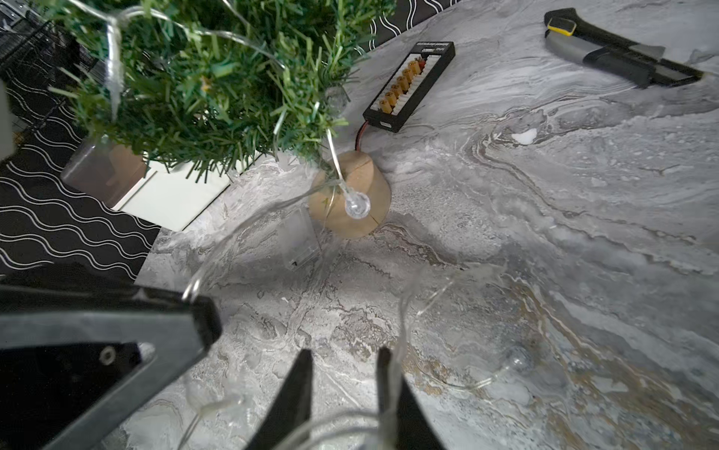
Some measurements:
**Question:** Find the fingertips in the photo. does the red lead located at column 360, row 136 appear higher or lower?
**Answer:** Higher

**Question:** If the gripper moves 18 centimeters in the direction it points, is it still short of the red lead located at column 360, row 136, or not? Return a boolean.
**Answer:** True

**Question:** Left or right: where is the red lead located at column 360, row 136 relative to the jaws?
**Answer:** Right

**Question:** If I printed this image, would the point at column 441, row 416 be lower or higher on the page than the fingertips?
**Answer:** Lower

